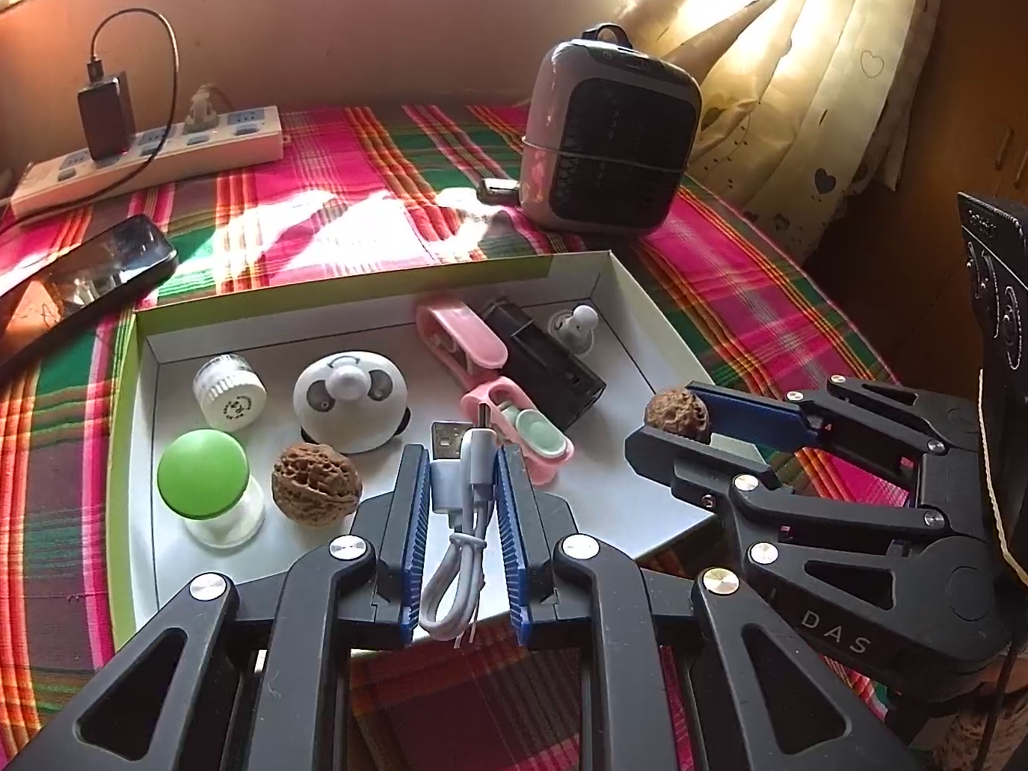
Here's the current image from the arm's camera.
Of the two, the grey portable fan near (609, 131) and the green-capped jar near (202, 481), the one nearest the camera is the green-capped jar.
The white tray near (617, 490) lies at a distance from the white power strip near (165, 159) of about 38 centimeters.
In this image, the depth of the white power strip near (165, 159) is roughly 29 centimeters.
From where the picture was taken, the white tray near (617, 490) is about 18 centimeters away.
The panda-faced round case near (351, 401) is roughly 5 centimeters across.
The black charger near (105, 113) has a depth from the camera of 25 centimeters.
